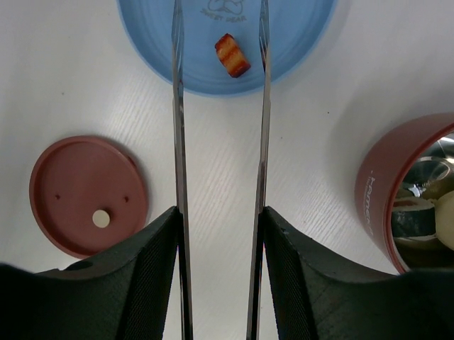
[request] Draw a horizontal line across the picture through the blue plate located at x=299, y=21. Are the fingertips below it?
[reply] yes
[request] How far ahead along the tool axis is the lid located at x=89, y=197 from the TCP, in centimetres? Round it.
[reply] around 10 cm
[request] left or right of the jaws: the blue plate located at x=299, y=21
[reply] right
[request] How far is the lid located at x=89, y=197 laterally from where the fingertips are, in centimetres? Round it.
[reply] 16 cm to the left
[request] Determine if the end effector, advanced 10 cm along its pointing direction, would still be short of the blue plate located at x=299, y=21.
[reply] yes
